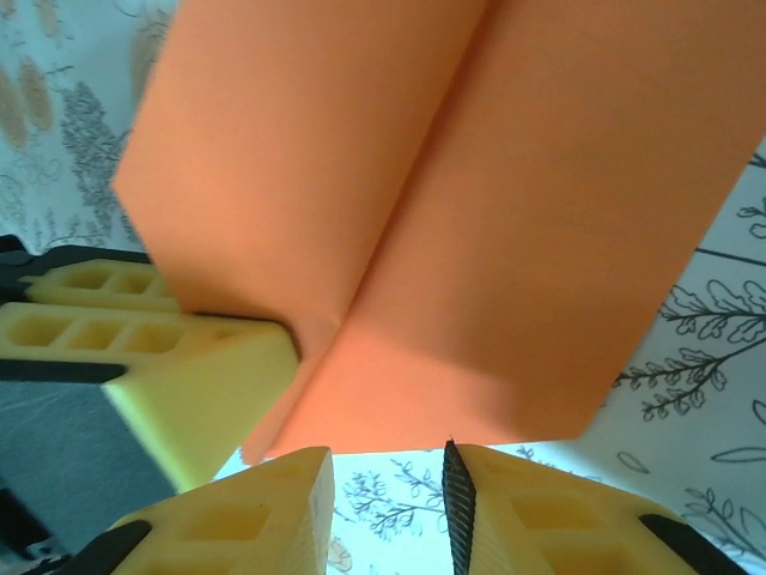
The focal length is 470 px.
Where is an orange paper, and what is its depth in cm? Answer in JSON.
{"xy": [600, 125], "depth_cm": 7.3}
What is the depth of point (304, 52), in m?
0.077
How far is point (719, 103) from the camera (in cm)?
6.4
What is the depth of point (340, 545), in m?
0.161
